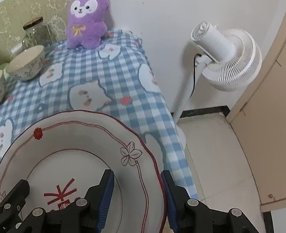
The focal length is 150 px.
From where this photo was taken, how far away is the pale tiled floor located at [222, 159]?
~99.9 cm.
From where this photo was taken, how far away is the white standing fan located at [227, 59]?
~46.7 cm.
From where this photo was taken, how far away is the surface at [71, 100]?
~28.5 cm.
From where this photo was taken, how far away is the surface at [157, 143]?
~23.8 cm.
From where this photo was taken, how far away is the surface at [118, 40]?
~44.6 cm.
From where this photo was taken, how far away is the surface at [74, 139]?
~13.7 cm.
